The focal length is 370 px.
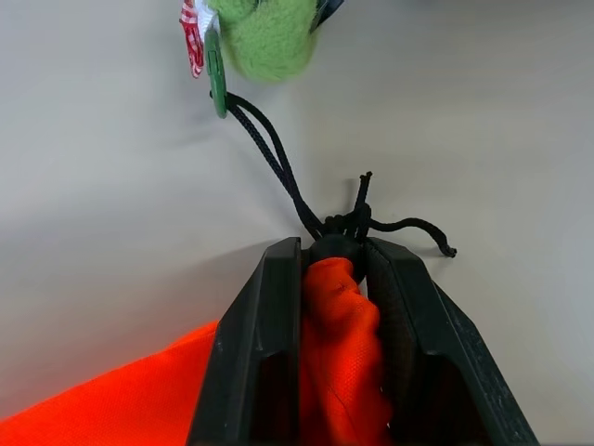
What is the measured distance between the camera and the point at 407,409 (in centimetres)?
6.1

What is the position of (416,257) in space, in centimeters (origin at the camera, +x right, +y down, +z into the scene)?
(2.6, 0.7, 7.9)

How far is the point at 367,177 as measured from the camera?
4.62 inches

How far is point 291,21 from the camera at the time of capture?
9.9 centimetres

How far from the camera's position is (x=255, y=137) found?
0.377 feet

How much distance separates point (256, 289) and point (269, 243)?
0.040m

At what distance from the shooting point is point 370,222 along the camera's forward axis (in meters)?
0.112

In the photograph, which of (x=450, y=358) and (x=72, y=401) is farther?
(x=72, y=401)

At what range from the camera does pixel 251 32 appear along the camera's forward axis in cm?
10.3

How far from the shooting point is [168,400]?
0.282ft

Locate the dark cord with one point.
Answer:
(279,167)

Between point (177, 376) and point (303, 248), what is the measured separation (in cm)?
4.8

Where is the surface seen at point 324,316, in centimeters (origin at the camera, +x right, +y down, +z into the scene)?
(0.6, 1.9, 7.6)

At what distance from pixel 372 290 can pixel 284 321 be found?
0.031 metres

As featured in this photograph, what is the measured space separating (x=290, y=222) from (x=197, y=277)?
0.032 meters

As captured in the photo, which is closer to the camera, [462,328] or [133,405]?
[462,328]

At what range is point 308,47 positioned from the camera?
10.9 cm
